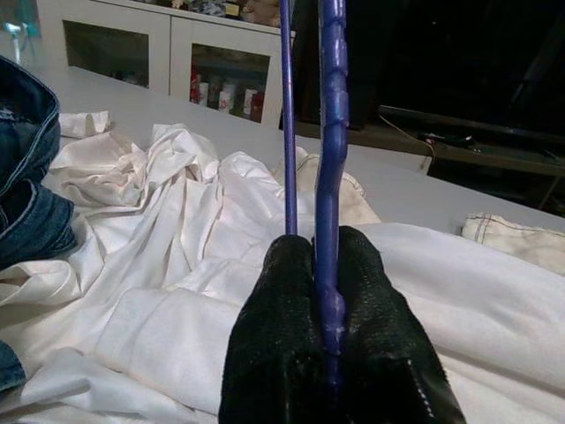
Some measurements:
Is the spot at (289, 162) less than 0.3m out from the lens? Yes.
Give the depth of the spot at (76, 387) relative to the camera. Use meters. Around 0.154m.
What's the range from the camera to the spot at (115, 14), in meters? Around 1.057m.
